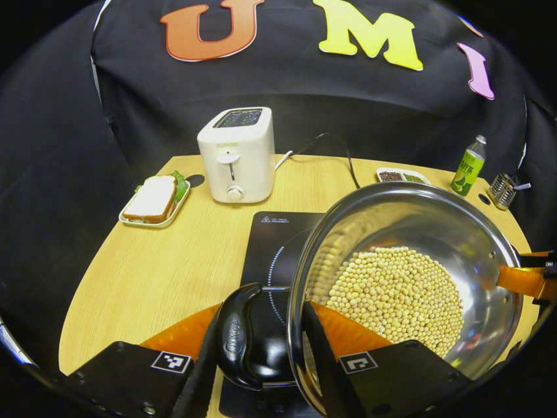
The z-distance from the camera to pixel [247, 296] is 130 mm.
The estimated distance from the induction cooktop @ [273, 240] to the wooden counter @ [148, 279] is 208 mm.
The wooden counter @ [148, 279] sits 263 mm from the camera.
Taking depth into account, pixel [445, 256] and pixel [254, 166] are 323 mm apart.
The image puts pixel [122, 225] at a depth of 347 mm.
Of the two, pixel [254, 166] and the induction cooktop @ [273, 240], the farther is pixel [254, 166].
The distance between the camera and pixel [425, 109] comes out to 463 mm.
